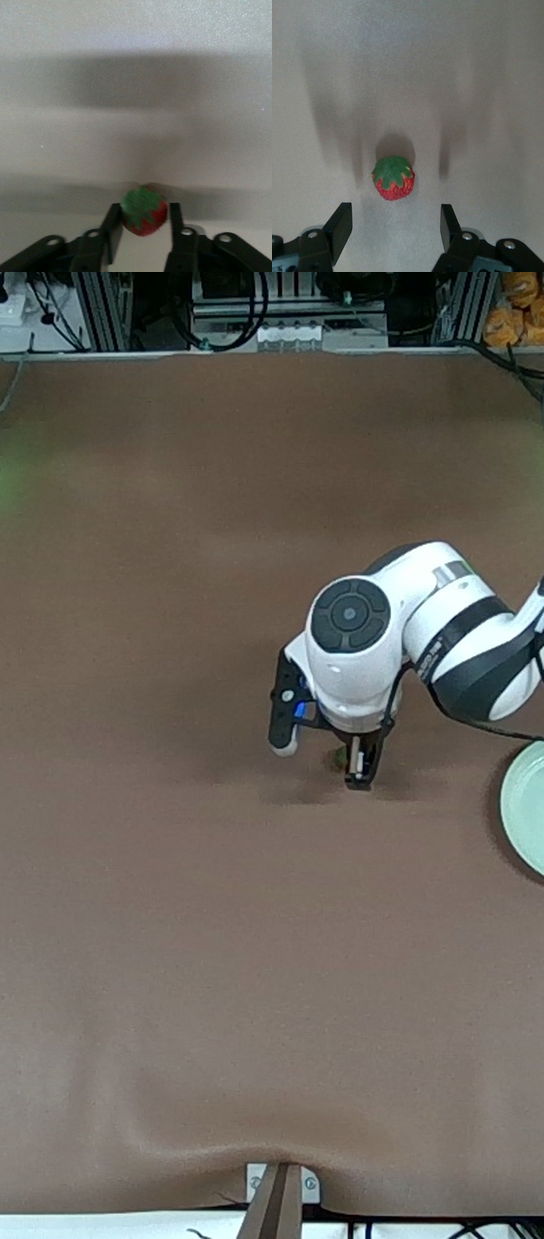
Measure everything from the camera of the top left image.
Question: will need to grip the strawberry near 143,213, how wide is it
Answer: About 0.031 m.

